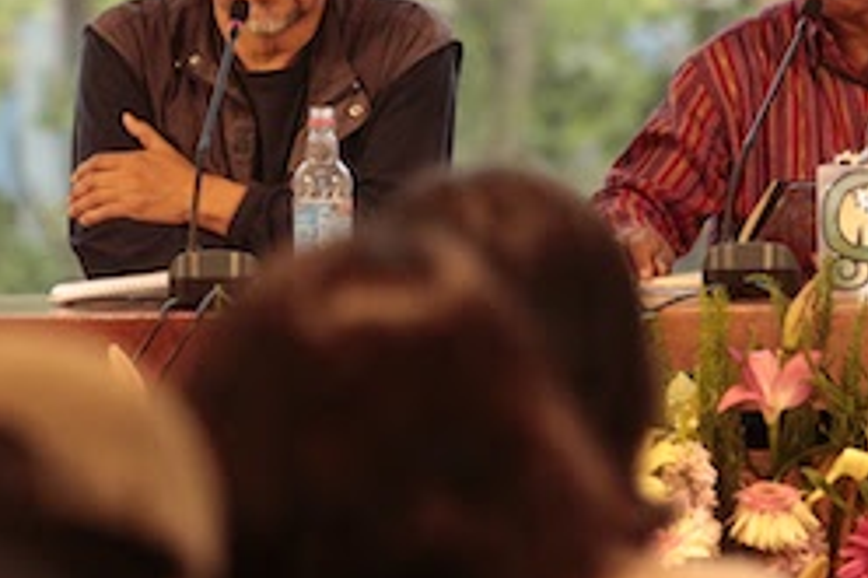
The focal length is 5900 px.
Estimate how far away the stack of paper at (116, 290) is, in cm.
703.5
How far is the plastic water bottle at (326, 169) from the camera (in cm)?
749.5
